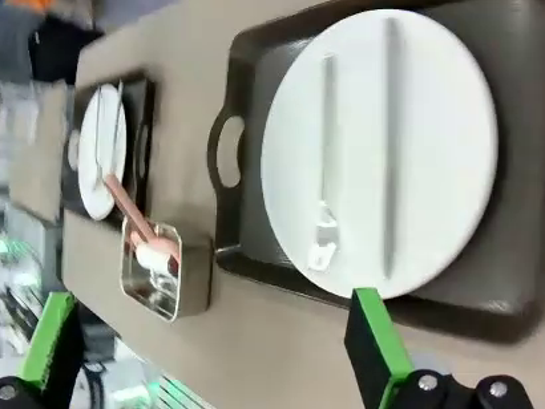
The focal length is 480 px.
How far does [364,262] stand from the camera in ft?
1.391

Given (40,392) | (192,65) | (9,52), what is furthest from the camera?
(9,52)

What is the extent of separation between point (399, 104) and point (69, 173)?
932 mm

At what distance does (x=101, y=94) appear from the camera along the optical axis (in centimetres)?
91.8

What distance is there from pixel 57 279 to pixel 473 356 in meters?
1.882

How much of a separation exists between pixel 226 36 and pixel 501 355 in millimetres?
510

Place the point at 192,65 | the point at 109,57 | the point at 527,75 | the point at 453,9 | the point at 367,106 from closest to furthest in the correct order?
the point at 527,75 → the point at 453,9 → the point at 367,106 → the point at 192,65 → the point at 109,57

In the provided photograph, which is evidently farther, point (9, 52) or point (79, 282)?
point (9, 52)

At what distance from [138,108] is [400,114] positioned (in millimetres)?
537

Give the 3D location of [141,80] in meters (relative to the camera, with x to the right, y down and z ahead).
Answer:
(-0.229, -0.219, 0.806)

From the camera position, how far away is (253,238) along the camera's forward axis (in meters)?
0.561

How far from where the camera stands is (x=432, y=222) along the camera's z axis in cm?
37.0

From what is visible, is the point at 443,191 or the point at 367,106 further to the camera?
the point at 367,106

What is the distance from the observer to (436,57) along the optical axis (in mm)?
364

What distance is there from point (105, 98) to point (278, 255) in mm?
568

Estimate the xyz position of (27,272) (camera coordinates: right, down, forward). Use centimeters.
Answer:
(-113.5, 33.4, 203.0)

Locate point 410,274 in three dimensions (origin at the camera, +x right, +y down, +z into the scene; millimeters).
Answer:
(113, 57, 382)

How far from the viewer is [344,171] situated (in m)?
0.447

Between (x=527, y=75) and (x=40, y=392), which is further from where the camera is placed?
(x=527, y=75)

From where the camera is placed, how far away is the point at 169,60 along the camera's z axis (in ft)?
2.441

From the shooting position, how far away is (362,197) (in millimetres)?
430

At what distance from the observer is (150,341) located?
759 mm

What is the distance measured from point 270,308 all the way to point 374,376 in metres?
0.434
